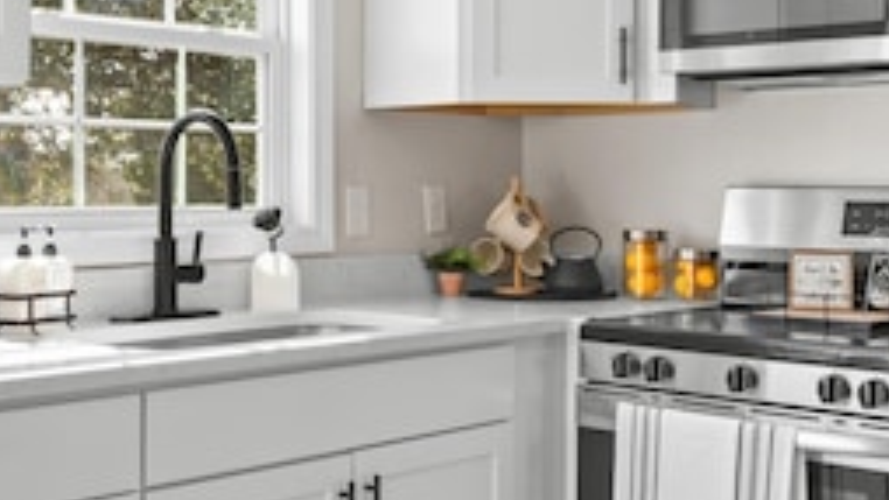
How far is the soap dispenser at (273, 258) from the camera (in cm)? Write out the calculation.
Opposite edges: (275, 206), (275, 314)
Actual span ≈ 24.2 cm
Span in pixels = 314 - 206 = 108 px
Focal length ≈ 1440 px
Depth = focal length × actual span / span in pixels = 1440 × 24.2 / 108 = 322.7 cm
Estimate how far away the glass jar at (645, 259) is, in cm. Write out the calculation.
Opposite edges: (645, 227), (645, 299)
Actual span ≈ 18.0 cm
Span in pixels = 299 - 227 = 72 px
Depth = focal length × actual span / span in pixels = 1440 × 18.0 / 72 = 360.0 cm
